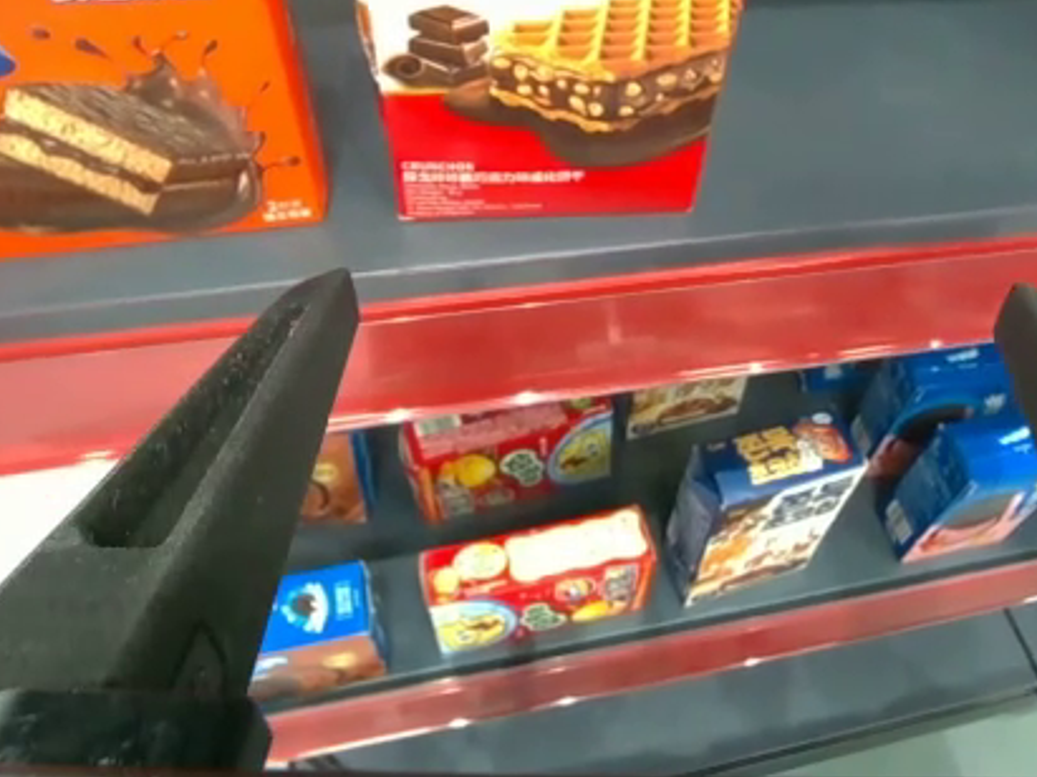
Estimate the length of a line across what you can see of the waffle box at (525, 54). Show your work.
Actual size ≈ 9.3 cm
Edges: (372, 54), (727, 54)
Apparent size = 727 - 372 = 355 px
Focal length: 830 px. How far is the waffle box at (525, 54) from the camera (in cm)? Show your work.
Distance from the camera = focal length · actual size / apparent size = 830 · 9.3 / 355 = 21.7 cm
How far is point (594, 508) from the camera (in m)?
0.618
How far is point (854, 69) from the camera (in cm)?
33.7
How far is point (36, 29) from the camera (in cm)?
18.6
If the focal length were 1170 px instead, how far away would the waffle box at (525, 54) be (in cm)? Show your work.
Distance from the camera = focal length · actual size / apparent size = 1170 · 9.3 / 355 = 30.7 cm
